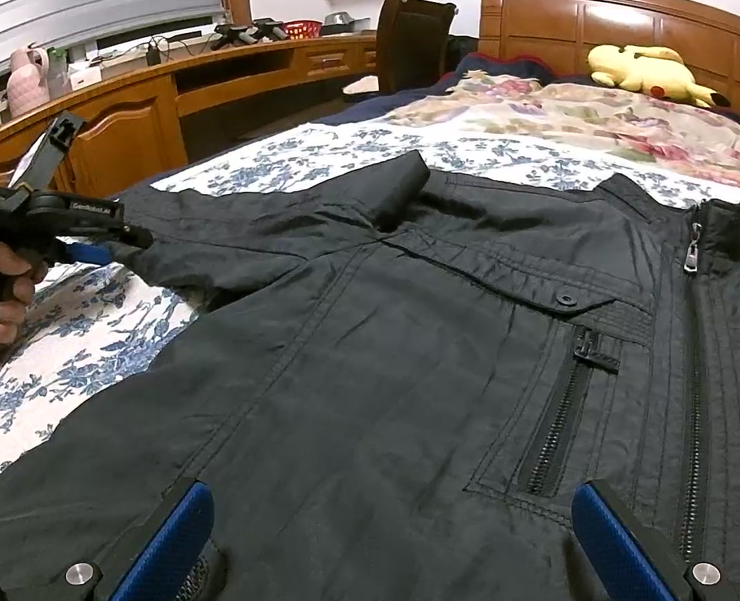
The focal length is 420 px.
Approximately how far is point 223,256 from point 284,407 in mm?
148

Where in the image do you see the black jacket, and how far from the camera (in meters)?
(431, 373), 0.176 meters

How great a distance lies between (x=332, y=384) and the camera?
0.560 ft

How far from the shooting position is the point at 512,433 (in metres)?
0.14

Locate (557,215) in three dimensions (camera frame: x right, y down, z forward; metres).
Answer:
(0.137, -0.066, 0.291)

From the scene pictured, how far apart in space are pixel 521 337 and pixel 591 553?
121 mm

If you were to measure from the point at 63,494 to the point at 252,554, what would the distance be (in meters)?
0.08

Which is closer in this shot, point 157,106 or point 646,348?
point 646,348

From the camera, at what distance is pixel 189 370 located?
17.9cm

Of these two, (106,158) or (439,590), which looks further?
(106,158)

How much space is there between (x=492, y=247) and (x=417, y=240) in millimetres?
48

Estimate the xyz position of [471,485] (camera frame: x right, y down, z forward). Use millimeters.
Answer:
(33, 60, 126)

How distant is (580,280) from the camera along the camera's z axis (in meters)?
0.23

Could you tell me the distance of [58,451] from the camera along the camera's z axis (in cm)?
13.7

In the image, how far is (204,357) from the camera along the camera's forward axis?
18.5cm

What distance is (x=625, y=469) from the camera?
12.6cm

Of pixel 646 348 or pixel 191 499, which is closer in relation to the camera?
pixel 191 499

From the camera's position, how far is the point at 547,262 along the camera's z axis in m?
0.25
